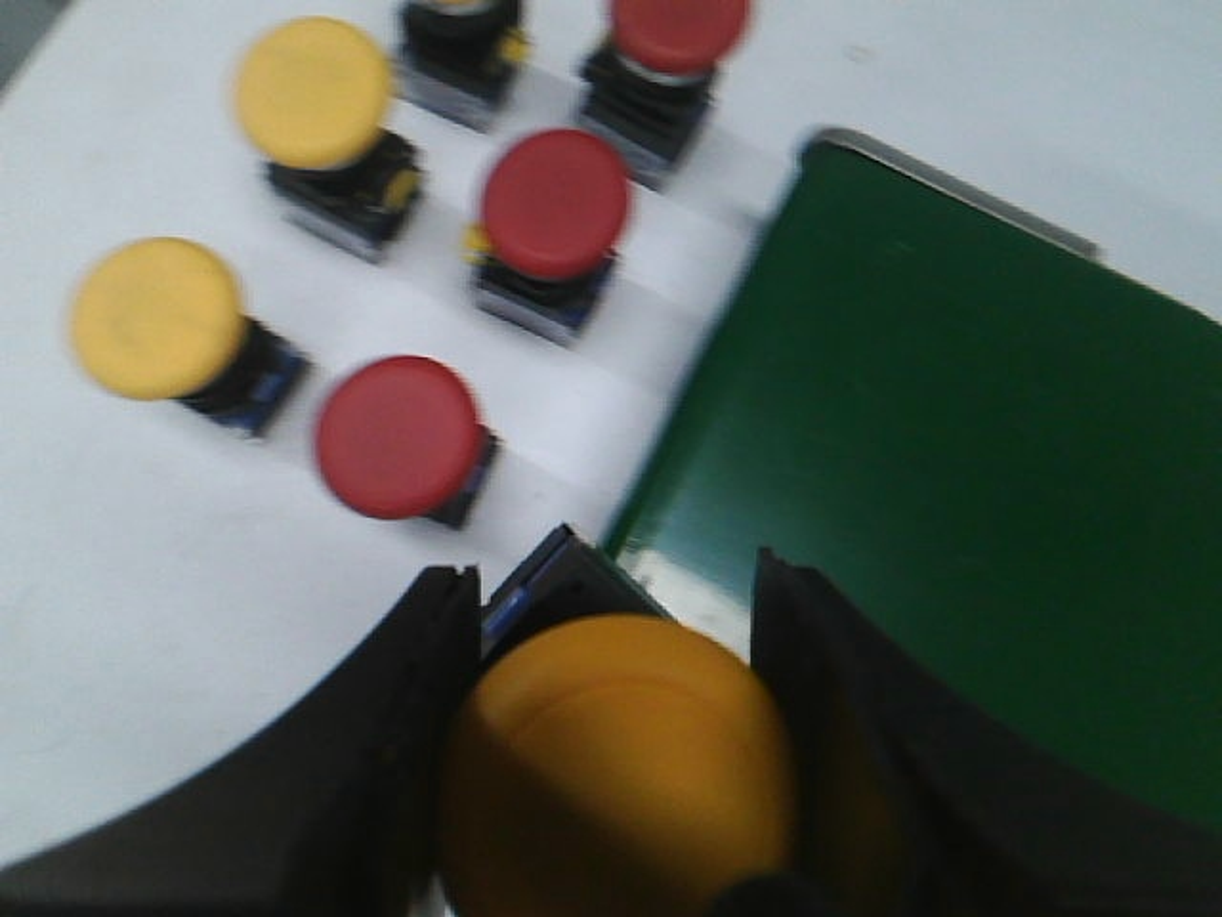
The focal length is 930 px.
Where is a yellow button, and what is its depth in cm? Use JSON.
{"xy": [159, 323], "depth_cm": 21.1}
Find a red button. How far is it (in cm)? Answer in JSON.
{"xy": [554, 218], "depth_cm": 22.3}
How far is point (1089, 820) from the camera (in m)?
0.07
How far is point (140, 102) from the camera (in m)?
0.30
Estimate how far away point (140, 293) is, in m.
0.21
